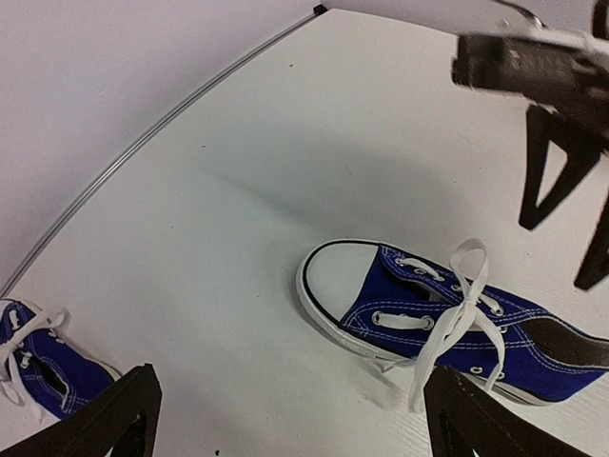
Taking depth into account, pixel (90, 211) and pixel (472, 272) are 18 inches apart.
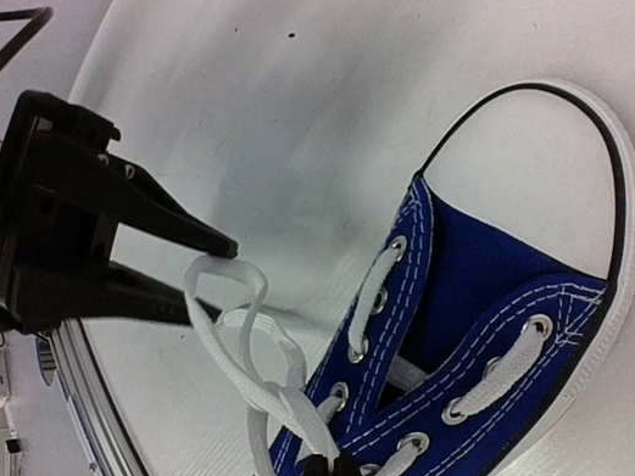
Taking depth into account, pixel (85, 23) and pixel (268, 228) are 19 inches apart.
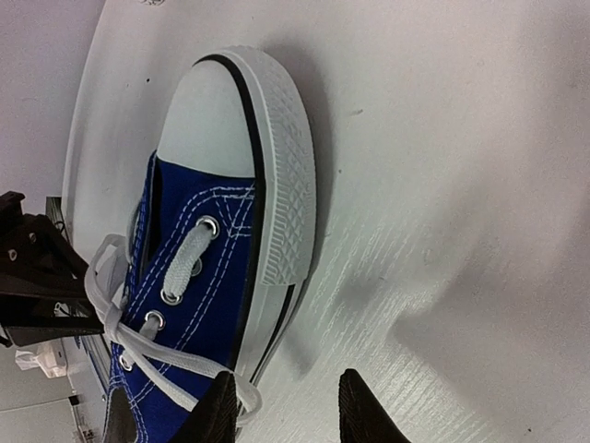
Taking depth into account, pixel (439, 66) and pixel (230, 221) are 4 inches apart.
